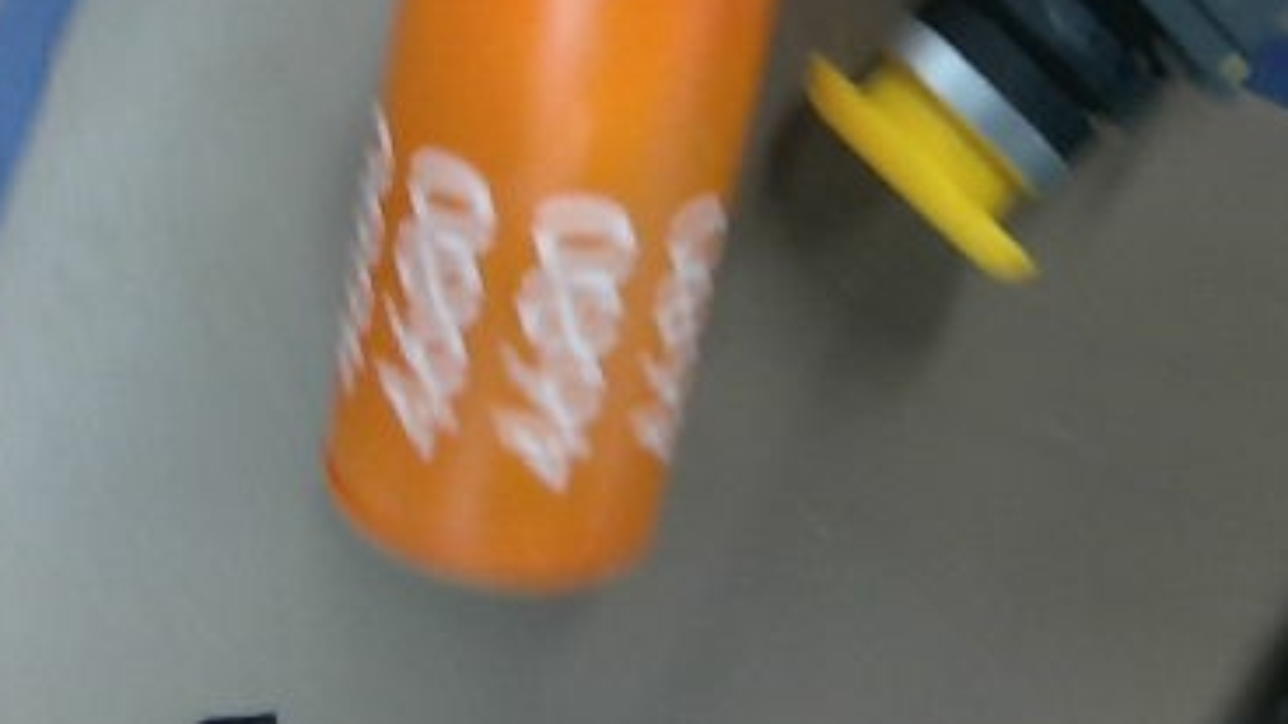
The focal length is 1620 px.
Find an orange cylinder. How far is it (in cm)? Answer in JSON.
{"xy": [586, 15], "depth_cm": 18.3}
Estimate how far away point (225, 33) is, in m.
0.22
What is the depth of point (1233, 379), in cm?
25.5
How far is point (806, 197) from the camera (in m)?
0.24
